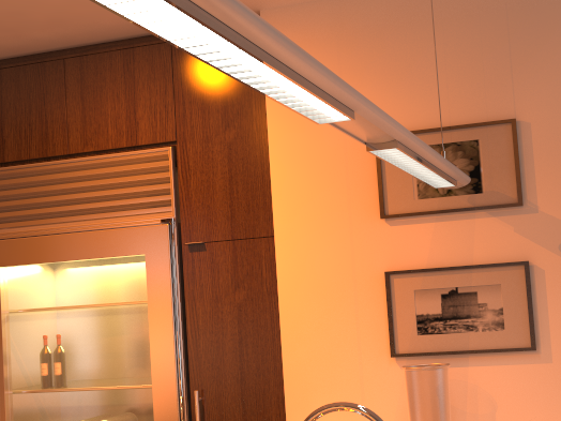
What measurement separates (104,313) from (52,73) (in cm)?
100

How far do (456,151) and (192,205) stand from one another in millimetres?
1033

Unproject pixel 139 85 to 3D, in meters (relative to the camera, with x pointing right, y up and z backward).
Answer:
(-0.55, 0.49, -3.75)

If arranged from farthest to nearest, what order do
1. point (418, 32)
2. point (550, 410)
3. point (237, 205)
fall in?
1. point (237, 205)
2. point (418, 32)
3. point (550, 410)

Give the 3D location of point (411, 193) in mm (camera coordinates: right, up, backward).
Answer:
(459, 60, -3312)

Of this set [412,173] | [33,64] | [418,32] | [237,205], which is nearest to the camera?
[412,173]

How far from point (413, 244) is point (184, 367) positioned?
1004 millimetres

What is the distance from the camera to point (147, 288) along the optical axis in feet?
12.0

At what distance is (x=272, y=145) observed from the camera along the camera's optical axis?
138 inches

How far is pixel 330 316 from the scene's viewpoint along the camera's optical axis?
3.39 metres

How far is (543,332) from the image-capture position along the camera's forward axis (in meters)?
3.14

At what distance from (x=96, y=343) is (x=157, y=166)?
0.73 meters

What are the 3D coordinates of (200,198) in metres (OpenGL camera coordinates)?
(-0.30, 0.04, -3.63)

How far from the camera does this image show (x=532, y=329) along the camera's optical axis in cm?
314

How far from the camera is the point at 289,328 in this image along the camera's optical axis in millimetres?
3438

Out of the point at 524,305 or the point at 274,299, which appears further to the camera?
the point at 274,299

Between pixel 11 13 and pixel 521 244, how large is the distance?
1971 mm

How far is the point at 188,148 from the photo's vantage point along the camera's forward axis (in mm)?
3665

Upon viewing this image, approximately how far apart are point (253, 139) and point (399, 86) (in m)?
0.59

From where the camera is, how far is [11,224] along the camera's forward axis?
3903mm

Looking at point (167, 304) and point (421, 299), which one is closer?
point (421, 299)

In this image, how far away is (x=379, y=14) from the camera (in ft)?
11.2

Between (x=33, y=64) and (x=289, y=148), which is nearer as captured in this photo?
(x=289, y=148)
